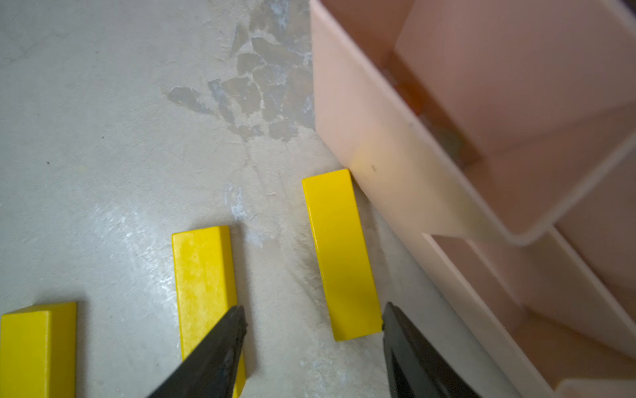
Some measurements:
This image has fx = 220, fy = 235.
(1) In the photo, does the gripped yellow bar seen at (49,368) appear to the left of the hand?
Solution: yes
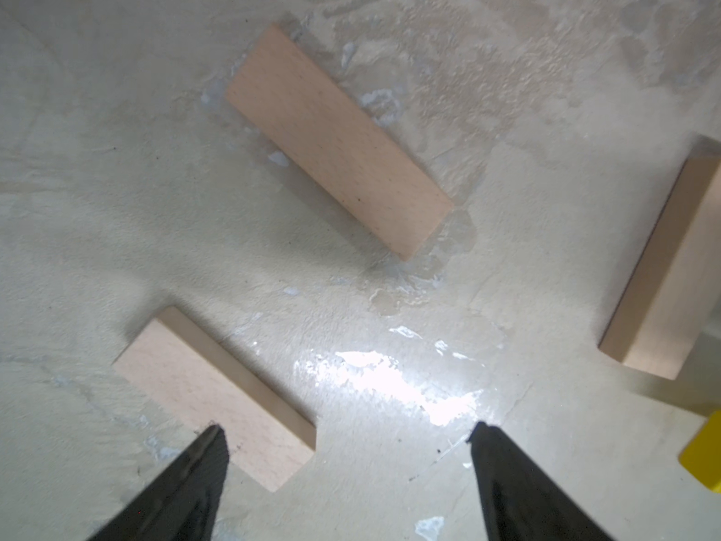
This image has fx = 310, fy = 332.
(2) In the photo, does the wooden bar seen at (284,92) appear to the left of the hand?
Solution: yes
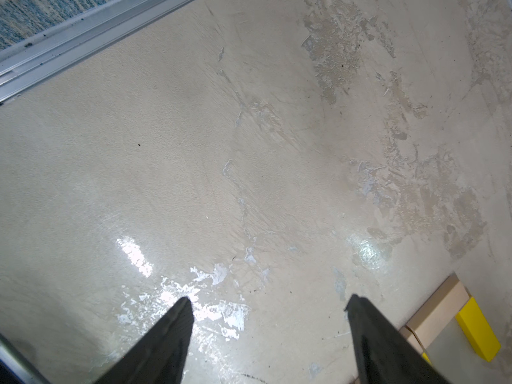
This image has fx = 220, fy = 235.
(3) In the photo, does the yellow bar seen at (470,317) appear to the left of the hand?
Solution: no
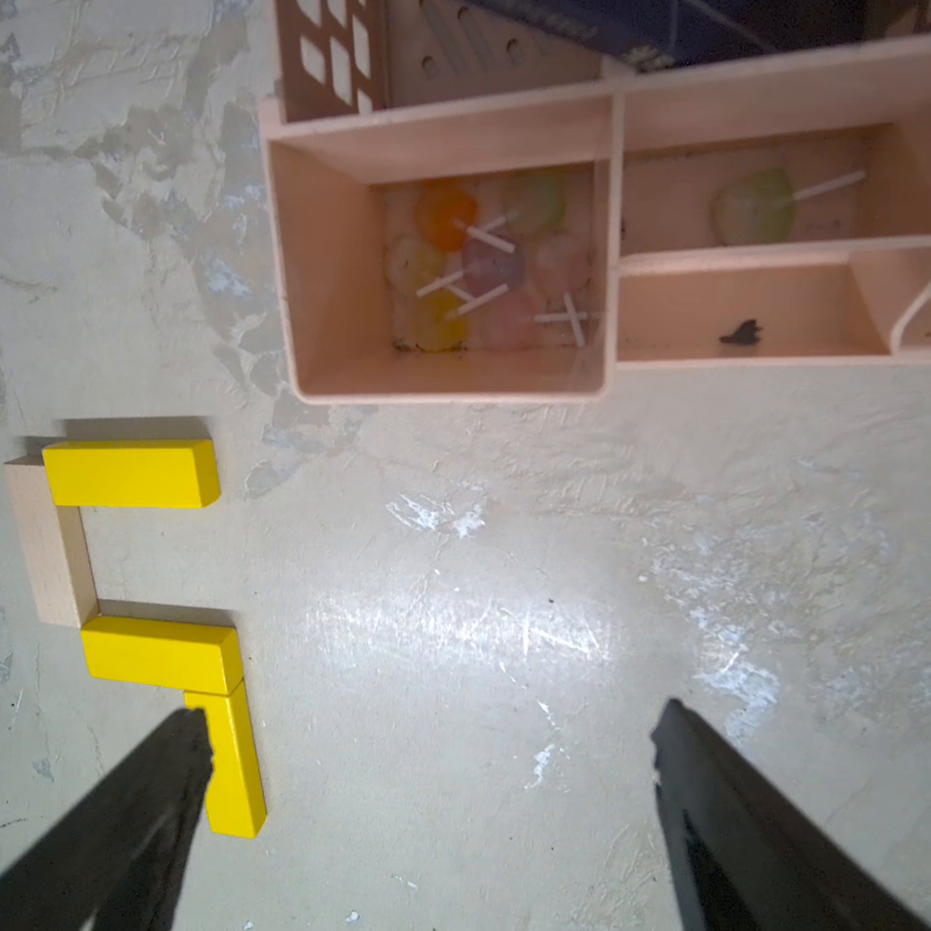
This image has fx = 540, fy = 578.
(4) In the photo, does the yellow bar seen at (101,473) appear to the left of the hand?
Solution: yes
